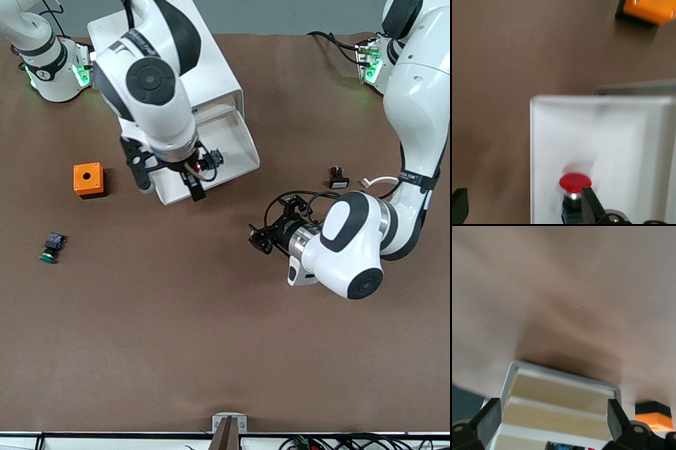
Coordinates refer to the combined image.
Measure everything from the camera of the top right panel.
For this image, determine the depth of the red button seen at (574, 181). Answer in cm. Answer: about 23 centimeters
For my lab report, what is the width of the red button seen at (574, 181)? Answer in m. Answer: about 0.04 meters
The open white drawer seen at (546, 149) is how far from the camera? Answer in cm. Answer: about 23 centimeters
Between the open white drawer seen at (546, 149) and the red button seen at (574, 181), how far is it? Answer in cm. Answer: about 5 centimeters
